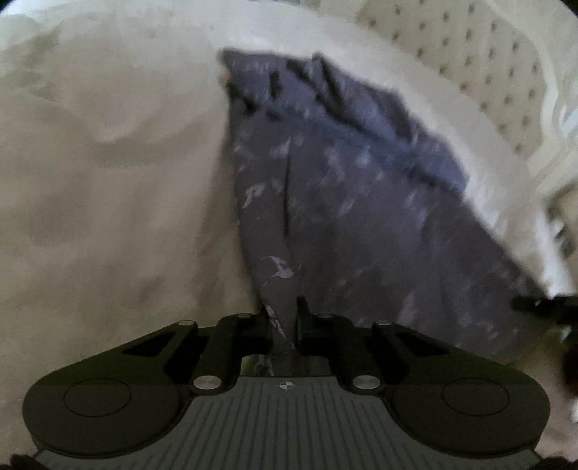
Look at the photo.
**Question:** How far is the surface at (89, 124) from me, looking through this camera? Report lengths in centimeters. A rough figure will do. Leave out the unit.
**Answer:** 18

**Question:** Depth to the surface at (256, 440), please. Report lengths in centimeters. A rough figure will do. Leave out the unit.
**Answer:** 4

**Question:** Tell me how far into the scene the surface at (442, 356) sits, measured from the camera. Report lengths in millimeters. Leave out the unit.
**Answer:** 66

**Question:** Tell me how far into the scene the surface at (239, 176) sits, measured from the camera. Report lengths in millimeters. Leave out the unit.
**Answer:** 217

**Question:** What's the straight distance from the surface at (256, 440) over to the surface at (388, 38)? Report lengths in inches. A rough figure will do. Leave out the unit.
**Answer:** 67

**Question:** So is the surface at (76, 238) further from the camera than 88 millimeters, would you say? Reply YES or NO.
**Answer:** YES

